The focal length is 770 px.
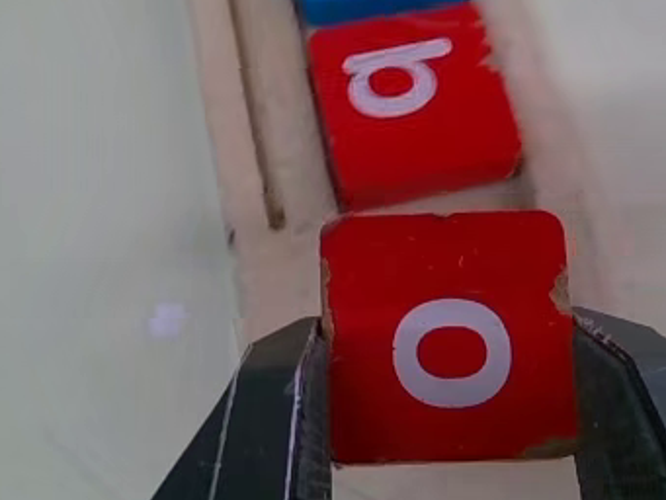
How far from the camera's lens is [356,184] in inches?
4.90

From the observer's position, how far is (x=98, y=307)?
5.00 inches

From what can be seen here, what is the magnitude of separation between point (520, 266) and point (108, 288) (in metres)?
0.07

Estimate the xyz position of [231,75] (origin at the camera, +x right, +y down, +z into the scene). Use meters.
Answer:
(-0.017, -0.030, 0.137)

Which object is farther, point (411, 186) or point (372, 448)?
point (411, 186)

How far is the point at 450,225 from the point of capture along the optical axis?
0.337ft

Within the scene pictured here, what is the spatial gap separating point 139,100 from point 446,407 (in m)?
0.08

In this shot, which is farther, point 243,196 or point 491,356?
point 243,196

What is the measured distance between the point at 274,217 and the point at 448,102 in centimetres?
3.5

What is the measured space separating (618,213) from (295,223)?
2.13 inches

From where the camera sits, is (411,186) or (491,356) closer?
(491,356)

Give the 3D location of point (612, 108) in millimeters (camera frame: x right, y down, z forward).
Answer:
(49, -25, 135)

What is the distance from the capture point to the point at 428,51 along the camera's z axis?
13.3 centimetres

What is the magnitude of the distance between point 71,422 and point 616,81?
0.11 metres

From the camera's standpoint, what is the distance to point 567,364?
0.304 feet

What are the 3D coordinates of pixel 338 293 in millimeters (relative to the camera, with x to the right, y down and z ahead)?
(1, 6, 101)

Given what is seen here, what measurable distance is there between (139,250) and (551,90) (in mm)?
76

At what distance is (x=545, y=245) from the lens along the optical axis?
100mm

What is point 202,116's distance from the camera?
5.41 inches

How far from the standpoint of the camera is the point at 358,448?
0.10 meters

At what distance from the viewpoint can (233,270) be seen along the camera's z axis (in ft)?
0.41
